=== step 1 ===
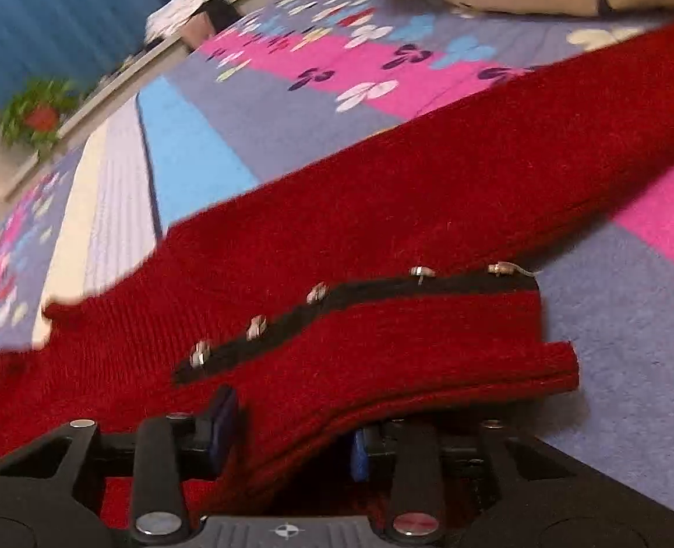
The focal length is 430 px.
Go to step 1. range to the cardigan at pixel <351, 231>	23.3 cm
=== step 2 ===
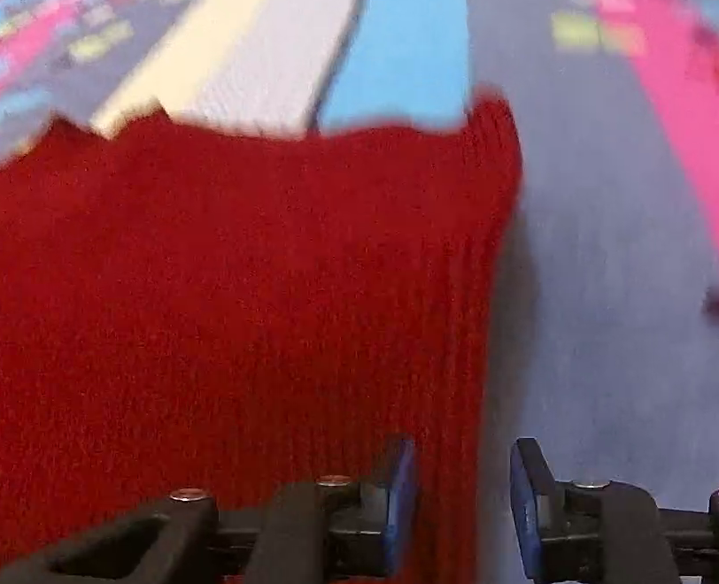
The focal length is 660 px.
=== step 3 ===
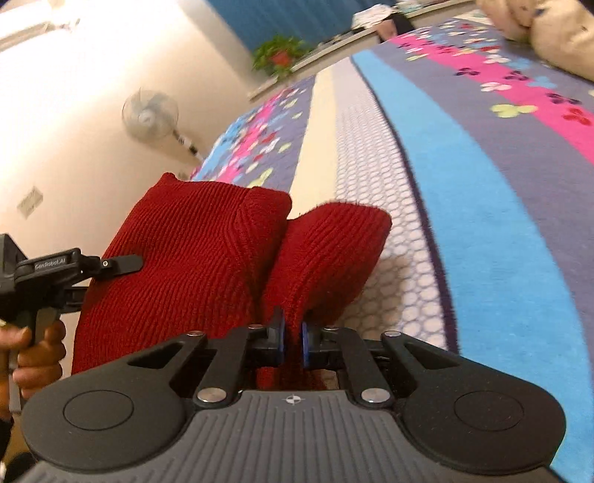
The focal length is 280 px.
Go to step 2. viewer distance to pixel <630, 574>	6.6 cm
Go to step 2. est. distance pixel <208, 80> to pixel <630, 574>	53.0 cm
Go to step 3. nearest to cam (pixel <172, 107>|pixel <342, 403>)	pixel <342, 403>
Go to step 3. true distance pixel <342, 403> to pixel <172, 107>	208.7 cm
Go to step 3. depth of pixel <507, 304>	15.9 cm
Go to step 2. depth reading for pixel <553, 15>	53.6 cm
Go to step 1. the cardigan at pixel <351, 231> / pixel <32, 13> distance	245.1 cm
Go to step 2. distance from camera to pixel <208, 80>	52.7 cm
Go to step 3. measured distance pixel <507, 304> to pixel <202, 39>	217.4 cm
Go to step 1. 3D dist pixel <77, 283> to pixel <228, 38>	85.9 cm
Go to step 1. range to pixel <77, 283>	42.1 cm
